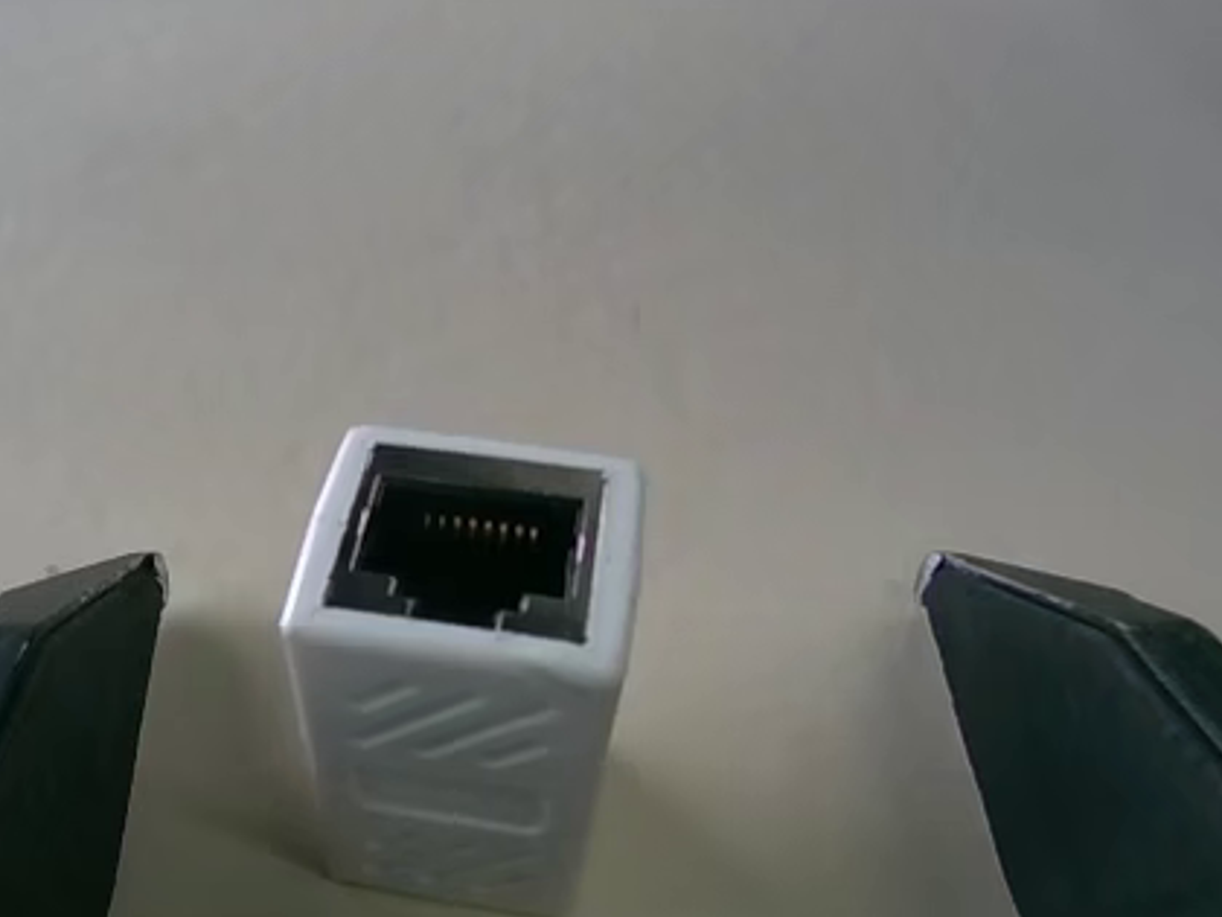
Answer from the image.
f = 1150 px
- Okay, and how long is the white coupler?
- 37 millimetres
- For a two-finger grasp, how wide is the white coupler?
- 22 millimetres
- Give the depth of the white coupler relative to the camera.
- 76 millimetres
